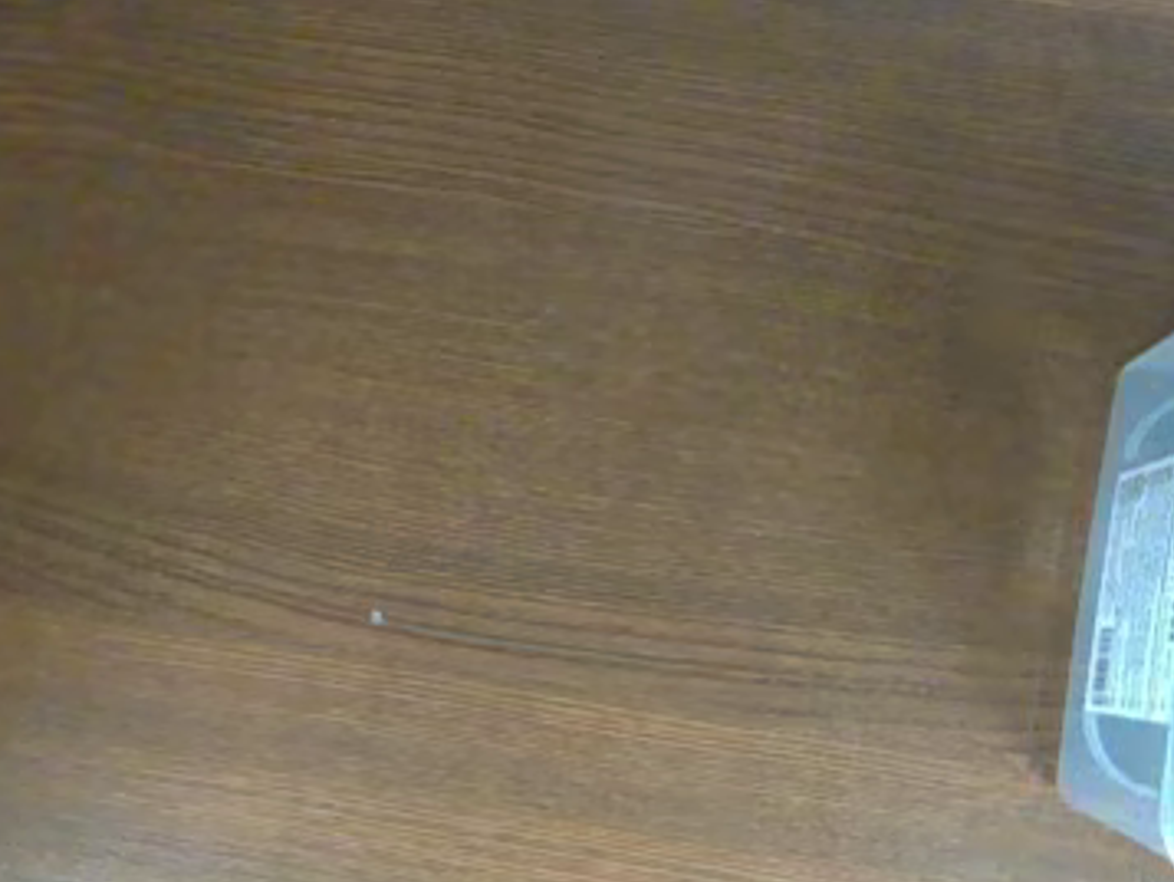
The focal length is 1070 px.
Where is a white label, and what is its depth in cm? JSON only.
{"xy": [1142, 613], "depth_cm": 32.1}
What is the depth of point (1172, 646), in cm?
29.4
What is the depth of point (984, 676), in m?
0.385
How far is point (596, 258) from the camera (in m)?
0.398
